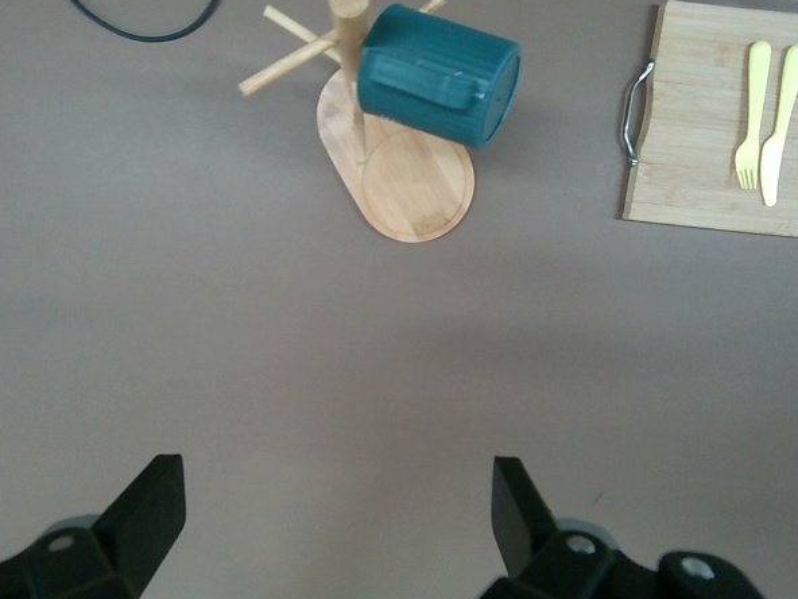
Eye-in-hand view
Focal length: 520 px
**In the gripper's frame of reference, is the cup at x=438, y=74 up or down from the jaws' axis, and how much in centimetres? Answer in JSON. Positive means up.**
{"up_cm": 18.8}

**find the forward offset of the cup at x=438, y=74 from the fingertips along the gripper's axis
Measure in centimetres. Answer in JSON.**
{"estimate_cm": 19.7}

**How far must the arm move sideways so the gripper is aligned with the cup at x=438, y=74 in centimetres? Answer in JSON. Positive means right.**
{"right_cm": 5.5}

